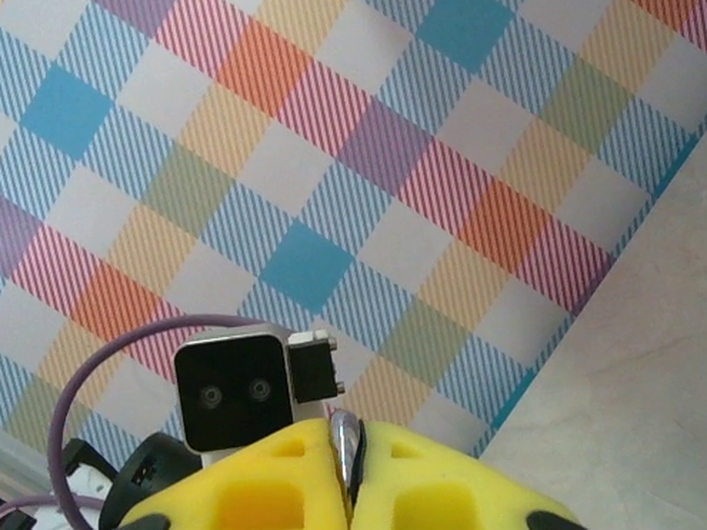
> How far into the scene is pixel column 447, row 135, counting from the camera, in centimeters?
67.5
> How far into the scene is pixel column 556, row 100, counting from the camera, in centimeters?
67.3
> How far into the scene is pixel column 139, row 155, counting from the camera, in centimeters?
67.2
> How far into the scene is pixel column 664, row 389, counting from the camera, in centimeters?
46.5
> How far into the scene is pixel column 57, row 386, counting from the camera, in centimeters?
70.7
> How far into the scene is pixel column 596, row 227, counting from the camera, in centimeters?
69.3
